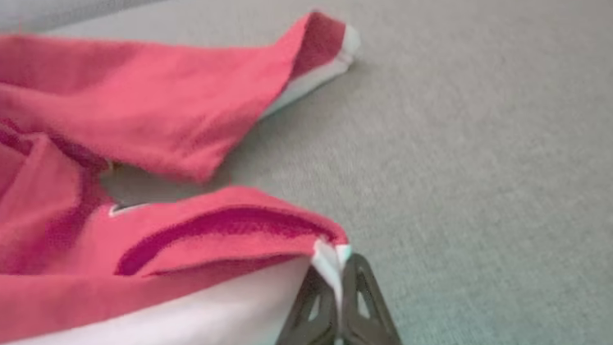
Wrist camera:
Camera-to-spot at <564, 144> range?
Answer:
7.3 in
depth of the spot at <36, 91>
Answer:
8.1 in
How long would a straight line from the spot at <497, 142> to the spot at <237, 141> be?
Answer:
4.8 in
